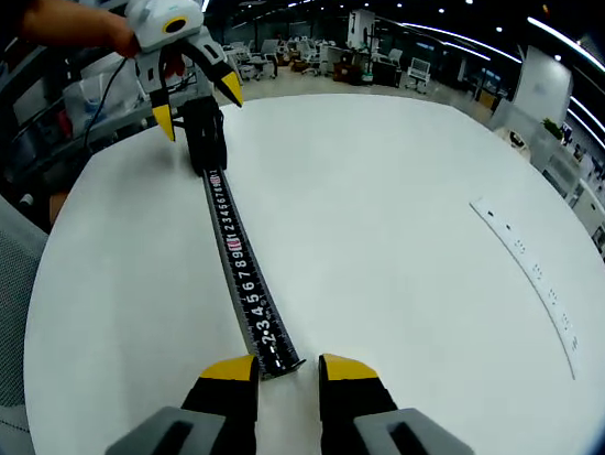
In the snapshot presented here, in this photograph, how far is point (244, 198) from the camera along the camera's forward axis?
0.232 m

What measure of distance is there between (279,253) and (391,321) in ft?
0.333

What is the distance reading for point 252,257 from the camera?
0.170 meters

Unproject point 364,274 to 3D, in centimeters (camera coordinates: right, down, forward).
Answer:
(4.9, 3.7, 17.7)

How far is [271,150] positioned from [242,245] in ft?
0.566

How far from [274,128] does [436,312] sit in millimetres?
338

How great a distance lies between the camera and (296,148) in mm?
308

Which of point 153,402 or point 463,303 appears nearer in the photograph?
point 153,402

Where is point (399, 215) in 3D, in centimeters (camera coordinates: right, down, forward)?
(10.0, -1.4, 22.6)

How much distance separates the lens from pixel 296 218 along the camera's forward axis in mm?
215

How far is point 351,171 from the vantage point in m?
0.275

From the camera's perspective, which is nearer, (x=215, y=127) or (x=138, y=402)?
(x=138, y=402)

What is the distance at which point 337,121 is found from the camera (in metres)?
0.388

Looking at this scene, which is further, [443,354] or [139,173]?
[139,173]

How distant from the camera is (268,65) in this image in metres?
3.827

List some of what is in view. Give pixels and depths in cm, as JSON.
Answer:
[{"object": "blade", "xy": [244, 273], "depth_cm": 15.9}]

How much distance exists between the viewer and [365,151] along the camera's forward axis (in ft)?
1.032

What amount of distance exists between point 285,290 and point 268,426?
3.84 inches
